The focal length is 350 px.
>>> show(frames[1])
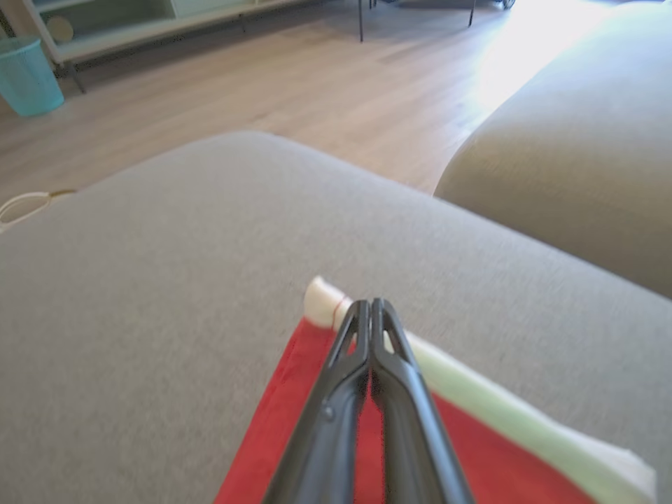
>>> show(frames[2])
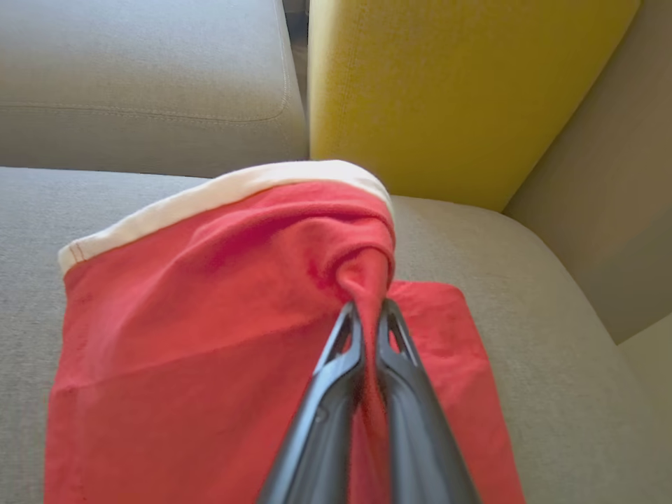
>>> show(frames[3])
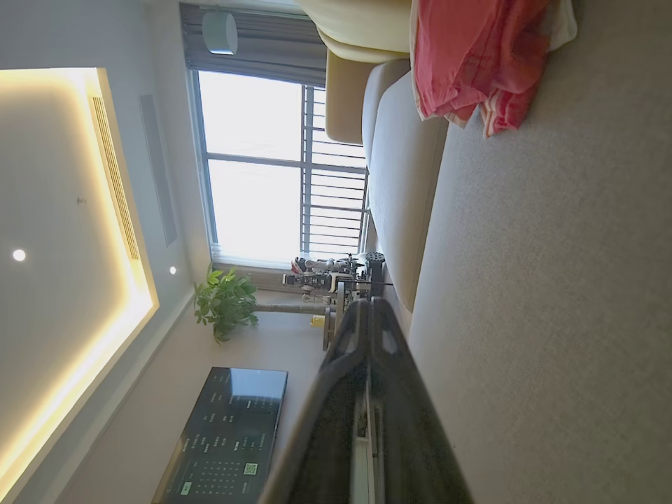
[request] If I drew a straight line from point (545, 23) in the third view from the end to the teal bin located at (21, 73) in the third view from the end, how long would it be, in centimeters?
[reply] 273
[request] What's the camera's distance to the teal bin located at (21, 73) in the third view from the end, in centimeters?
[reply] 145
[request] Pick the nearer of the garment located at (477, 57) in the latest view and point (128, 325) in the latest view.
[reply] garment located at (477, 57) in the latest view
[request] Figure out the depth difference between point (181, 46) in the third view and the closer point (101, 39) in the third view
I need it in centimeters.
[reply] 59
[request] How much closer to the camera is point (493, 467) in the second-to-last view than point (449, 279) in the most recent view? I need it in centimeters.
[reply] 15
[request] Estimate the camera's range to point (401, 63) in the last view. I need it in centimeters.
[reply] 157
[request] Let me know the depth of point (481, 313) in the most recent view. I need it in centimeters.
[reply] 26
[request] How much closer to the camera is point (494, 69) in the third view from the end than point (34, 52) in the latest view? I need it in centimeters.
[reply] 67
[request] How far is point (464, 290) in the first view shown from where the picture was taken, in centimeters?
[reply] 25
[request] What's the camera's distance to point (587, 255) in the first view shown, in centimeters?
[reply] 40
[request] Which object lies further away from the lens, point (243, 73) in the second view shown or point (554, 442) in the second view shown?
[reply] point (243, 73) in the second view shown
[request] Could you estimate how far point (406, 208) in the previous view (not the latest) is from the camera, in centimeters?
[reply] 41
